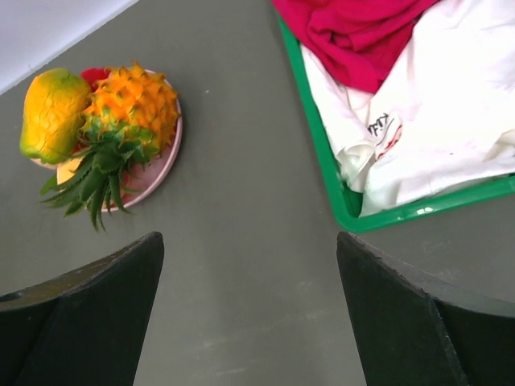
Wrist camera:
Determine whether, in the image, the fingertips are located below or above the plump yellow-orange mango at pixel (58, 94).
below

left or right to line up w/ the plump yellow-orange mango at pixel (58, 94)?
left

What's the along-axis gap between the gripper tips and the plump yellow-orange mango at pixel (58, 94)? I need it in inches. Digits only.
8.5

